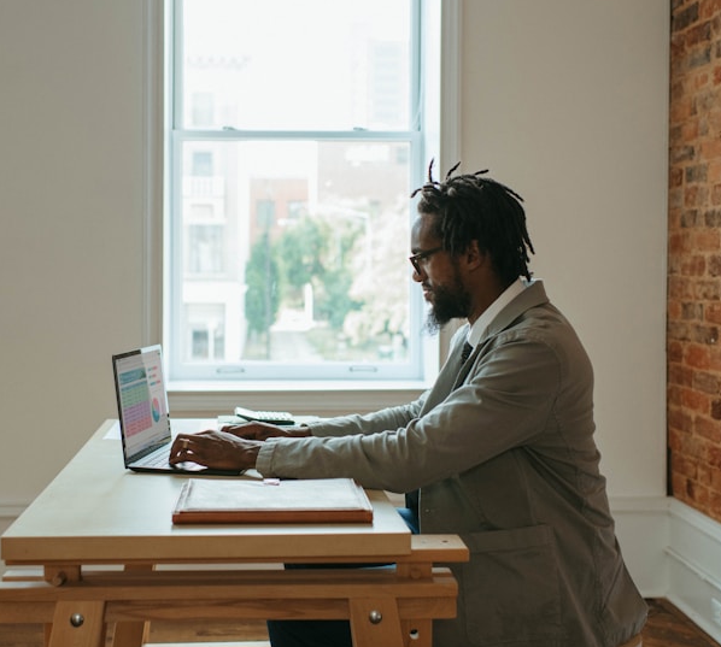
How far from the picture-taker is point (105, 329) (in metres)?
3.80

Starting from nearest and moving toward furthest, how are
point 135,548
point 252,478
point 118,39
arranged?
point 135,548
point 252,478
point 118,39

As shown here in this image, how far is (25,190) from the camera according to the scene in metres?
3.77

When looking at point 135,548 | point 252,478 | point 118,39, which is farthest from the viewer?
point 118,39

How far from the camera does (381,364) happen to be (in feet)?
13.7

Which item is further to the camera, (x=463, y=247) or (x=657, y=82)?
(x=657, y=82)

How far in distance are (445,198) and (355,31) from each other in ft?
6.58

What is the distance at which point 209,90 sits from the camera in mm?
4111

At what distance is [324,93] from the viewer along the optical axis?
13.6 feet

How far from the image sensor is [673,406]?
12.7 feet

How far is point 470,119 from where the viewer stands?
152 inches

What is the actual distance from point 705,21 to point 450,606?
2520 millimetres

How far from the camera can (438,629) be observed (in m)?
1.97

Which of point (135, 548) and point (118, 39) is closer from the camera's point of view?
point (135, 548)

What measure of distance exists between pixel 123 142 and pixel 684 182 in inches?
80.5

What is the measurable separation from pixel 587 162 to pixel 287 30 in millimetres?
1301

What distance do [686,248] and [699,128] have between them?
43 cm

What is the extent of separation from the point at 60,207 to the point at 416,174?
1386 mm

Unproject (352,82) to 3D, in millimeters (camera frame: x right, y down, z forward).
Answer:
(-32, -970, 4153)

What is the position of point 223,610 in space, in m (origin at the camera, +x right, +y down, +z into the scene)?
(-0.24, 0.50, 1.79)

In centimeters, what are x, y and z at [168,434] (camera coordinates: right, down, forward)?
(-48, 28, 259)

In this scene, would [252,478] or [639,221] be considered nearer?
[252,478]

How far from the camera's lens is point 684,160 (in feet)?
12.2
